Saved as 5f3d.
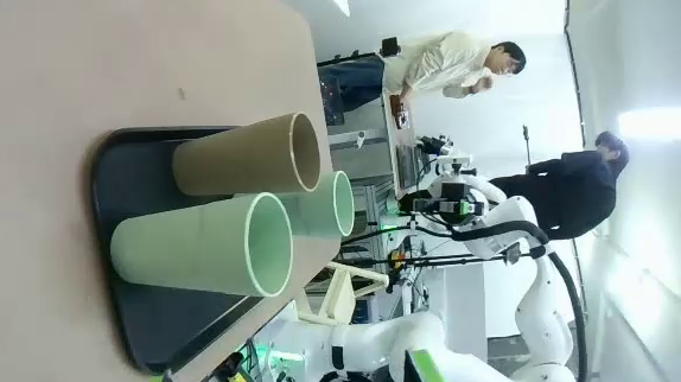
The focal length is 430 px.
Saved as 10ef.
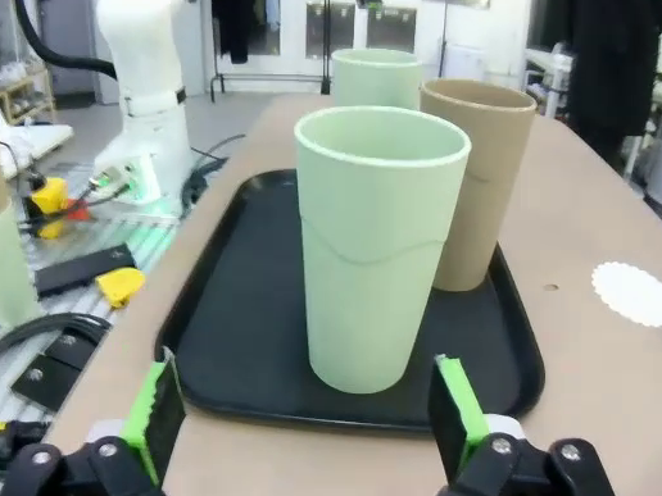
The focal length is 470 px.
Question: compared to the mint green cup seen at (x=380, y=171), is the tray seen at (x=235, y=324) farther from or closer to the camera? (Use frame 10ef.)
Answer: farther

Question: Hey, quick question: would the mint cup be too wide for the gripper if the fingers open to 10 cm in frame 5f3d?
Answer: no

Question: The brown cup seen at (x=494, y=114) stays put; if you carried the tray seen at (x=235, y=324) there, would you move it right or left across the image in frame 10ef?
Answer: right

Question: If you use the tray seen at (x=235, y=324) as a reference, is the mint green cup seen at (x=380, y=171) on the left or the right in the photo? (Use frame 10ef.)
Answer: right

